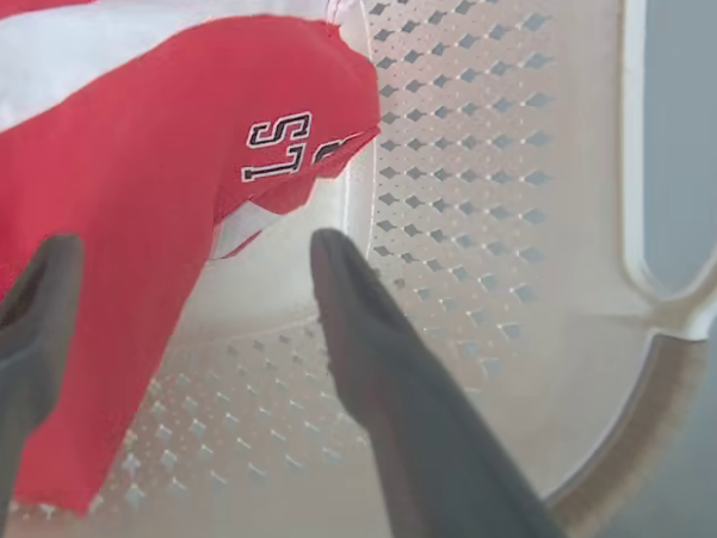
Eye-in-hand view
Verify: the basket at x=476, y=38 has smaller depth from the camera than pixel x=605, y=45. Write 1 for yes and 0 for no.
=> 0
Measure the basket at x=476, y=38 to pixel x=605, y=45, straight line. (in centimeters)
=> approximately 5 centimeters
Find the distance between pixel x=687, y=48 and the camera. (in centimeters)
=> approximately 36 centimeters
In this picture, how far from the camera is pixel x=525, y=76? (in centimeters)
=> approximately 22 centimeters
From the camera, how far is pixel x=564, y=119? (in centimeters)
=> approximately 21 centimeters
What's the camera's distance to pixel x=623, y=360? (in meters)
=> approximately 0.19 meters
